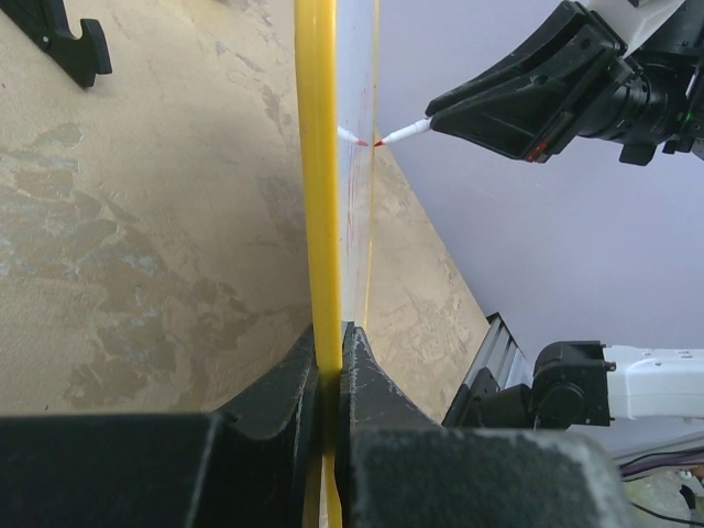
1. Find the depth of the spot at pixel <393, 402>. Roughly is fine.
4in
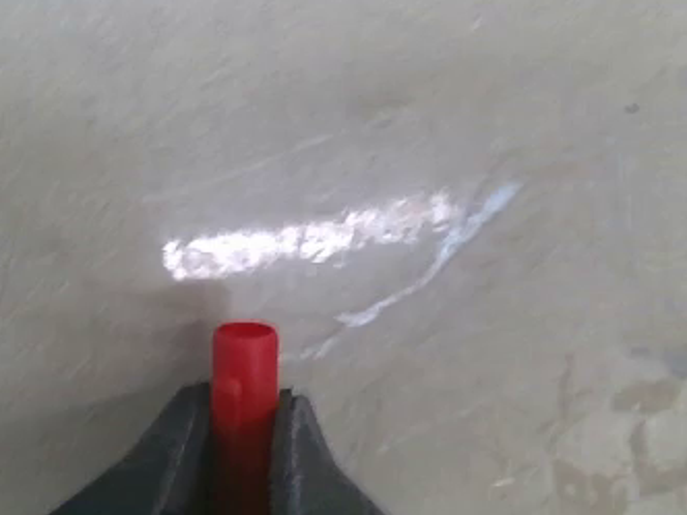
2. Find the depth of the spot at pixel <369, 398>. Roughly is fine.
6in
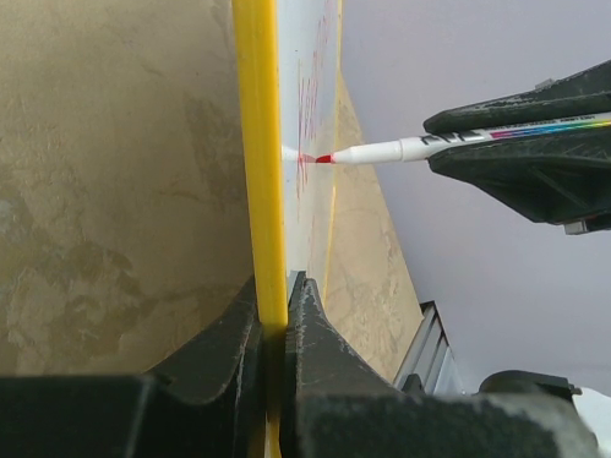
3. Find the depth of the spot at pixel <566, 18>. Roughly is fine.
22in
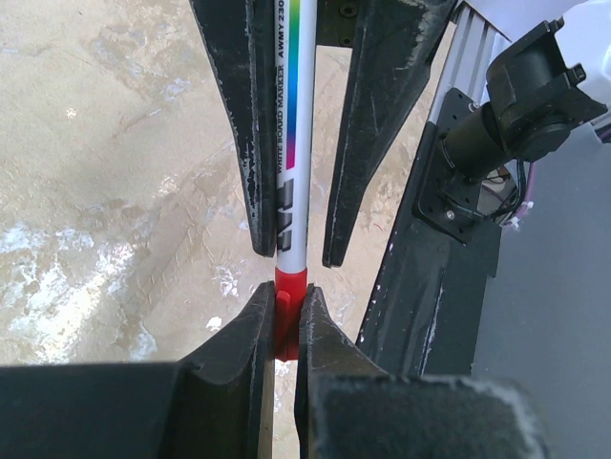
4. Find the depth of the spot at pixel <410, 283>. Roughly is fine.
13in
